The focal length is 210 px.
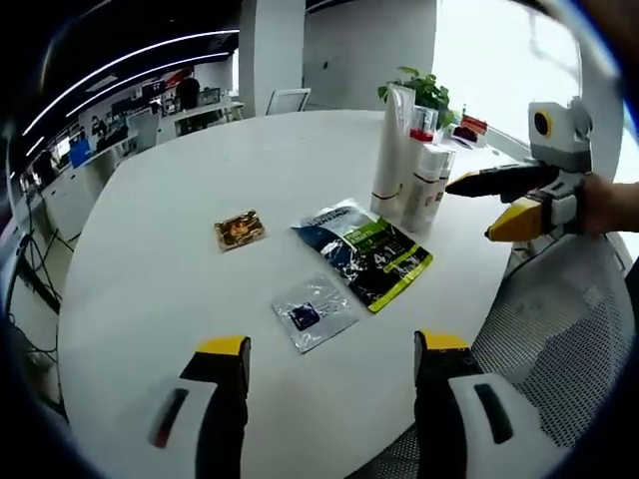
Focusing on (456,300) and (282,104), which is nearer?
(456,300)

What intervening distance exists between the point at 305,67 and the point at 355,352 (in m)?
4.102

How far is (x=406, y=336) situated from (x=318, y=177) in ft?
1.057

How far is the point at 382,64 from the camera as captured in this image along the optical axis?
1973mm

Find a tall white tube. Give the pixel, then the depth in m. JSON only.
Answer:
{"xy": [390, 150], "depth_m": 0.240}

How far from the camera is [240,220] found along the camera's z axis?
0.289 metres

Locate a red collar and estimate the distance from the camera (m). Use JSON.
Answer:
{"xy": [421, 135], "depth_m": 0.247}

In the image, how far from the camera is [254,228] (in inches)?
10.91

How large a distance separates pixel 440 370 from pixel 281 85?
10.386ft

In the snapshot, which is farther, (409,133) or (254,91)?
(254,91)

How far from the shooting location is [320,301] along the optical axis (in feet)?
0.659

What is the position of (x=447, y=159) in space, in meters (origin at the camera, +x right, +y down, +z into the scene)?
(0.162, -0.105, 0.229)

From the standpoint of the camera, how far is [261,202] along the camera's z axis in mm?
326

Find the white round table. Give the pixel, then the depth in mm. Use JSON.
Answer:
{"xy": [180, 220], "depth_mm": 286}

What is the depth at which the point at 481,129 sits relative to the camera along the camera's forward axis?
3.570ft

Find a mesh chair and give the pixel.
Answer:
[569,329]

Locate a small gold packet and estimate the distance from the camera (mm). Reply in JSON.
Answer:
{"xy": [240, 230], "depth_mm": 273}

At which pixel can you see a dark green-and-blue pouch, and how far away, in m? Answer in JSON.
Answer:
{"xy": [364, 254], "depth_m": 0.245}

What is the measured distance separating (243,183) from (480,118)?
251.5 centimetres

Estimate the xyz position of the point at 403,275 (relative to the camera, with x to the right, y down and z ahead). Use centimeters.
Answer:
(9.0, 4.2, 22.6)

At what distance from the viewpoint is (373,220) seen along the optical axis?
29.6 cm

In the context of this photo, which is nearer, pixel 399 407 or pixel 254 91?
pixel 399 407

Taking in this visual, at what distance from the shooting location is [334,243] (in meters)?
0.256
